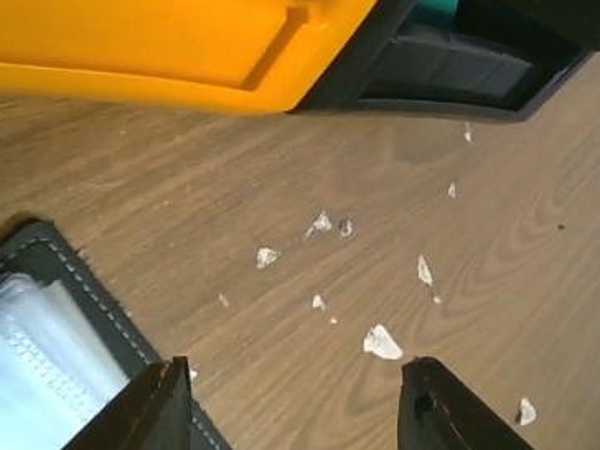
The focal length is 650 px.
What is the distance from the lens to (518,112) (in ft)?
0.723

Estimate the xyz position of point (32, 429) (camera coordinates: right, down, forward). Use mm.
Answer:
(-50, 38, 124)

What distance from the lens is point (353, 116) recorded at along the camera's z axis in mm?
210

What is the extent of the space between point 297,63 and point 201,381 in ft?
0.285

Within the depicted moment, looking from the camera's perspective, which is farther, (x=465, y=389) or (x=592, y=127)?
(x=592, y=127)

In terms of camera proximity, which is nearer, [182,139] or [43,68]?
[43,68]

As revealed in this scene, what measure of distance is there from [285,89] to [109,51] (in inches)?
1.61

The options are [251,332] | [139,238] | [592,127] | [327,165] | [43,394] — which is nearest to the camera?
[43,394]

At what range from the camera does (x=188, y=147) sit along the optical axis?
16.2cm

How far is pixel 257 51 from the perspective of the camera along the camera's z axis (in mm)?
119

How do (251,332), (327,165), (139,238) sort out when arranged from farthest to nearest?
1. (327,165)
2. (251,332)
3. (139,238)

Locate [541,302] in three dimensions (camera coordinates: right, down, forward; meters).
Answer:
(0.117, 0.037, 0.318)

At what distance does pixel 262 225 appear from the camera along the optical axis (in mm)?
182

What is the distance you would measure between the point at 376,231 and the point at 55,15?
14.9cm

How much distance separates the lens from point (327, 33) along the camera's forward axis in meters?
0.123

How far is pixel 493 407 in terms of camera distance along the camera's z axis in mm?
283

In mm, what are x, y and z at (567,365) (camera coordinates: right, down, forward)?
(138, 72, 342)

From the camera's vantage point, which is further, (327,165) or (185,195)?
(327,165)

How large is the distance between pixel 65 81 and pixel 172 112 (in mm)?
61

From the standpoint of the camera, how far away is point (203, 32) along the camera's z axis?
107 mm

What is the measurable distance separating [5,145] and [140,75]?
4.1cm

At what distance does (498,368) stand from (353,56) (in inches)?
7.70

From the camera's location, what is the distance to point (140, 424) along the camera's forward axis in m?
0.076
